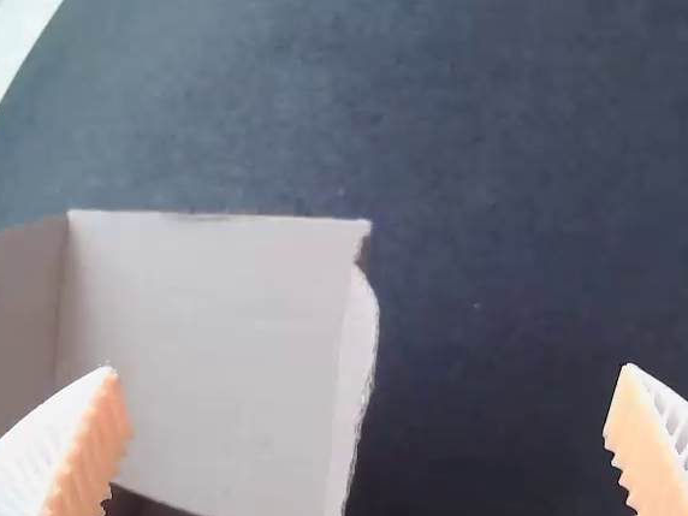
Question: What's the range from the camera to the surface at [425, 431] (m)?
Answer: 0.334 m

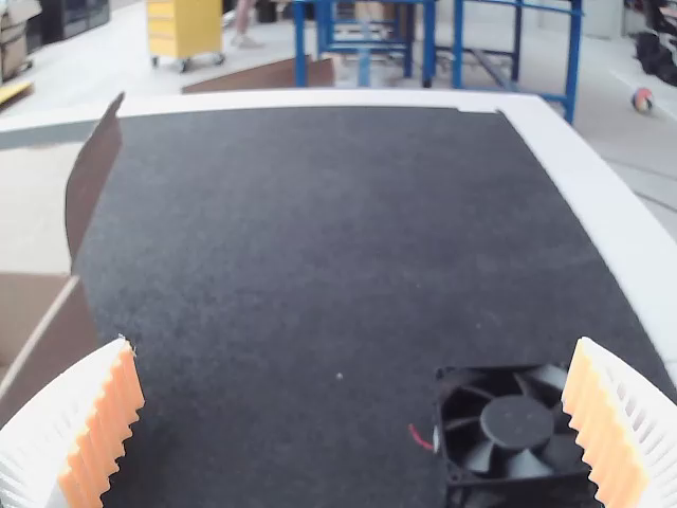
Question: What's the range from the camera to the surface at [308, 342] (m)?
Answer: 0.352 m

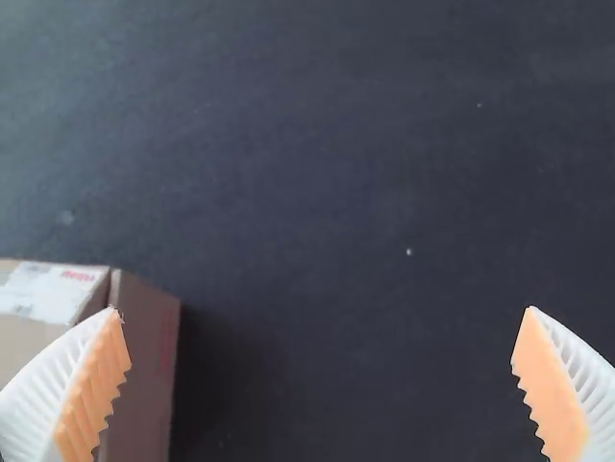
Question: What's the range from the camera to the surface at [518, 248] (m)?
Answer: 0.329 m

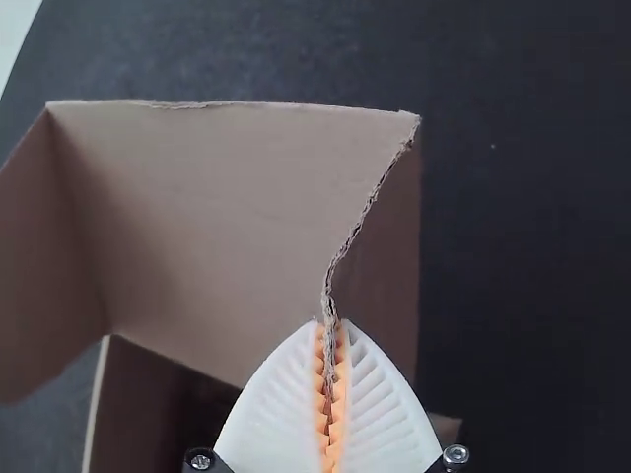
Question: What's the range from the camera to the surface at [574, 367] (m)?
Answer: 0.252 m

